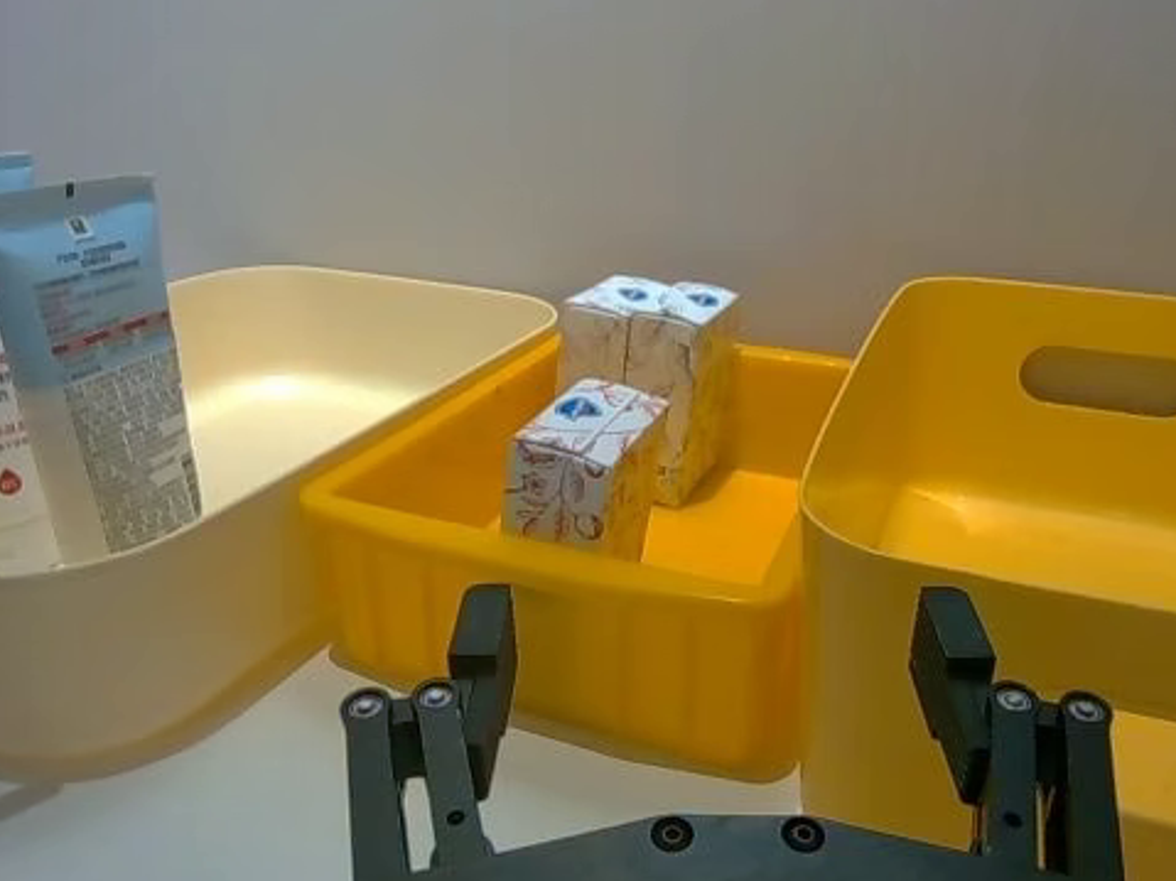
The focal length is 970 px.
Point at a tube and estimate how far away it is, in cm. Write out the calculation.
Pixel: (72, 251)
Edge pixels: (16, 382), (175, 342)
Size in pixels = √((175 − 16)² + (382 − 342)²) = 164 px
True size ≈ 5.7 cm
Depth = focal length × true size ÷ size in pixels = 970 × 5.7 ÷ 164 = 33.7 cm
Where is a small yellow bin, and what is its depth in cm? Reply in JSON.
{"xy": [661, 658], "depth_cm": 30.6}
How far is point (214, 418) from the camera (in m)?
0.58
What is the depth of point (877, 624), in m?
0.23
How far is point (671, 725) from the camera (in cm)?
32.1
